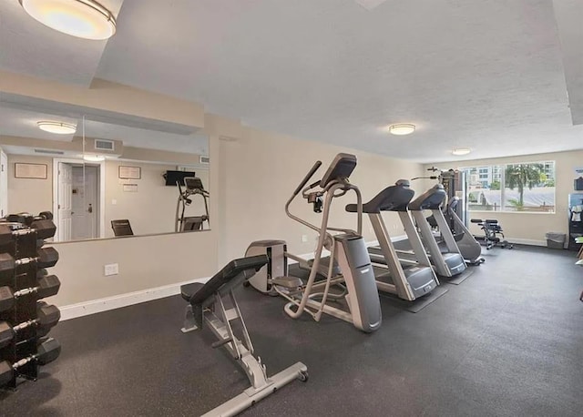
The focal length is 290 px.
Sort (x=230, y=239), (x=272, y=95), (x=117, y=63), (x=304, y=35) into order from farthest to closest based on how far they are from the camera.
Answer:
(x=230, y=239), (x=272, y=95), (x=117, y=63), (x=304, y=35)

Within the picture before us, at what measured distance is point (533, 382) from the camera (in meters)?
1.86

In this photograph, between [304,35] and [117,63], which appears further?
[117,63]

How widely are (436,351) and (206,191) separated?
3.06 m

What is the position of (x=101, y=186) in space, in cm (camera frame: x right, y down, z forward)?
(-205, -24, 309)

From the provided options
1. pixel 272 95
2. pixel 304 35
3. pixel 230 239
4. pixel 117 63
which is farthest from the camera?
pixel 230 239

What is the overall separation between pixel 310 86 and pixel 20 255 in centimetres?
261

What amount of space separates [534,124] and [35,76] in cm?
585

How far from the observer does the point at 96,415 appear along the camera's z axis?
1.59m

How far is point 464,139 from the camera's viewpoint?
5.20 m

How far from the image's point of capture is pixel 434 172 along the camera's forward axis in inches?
350

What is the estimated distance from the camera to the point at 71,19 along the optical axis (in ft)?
4.70

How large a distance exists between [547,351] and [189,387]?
2659 mm

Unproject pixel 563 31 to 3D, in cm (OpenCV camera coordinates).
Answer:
(146, -95, 154)

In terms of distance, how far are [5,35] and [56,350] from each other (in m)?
2.01

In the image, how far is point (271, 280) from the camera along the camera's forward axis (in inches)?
115

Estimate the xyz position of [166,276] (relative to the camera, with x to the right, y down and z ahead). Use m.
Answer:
(-1.53, 0.83, 3.50)

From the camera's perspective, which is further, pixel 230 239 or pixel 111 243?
pixel 230 239

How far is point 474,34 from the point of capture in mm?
1896

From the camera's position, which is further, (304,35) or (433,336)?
(433,336)

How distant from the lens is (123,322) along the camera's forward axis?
2.74 m

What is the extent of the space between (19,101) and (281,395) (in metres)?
3.15

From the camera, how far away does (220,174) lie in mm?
4195
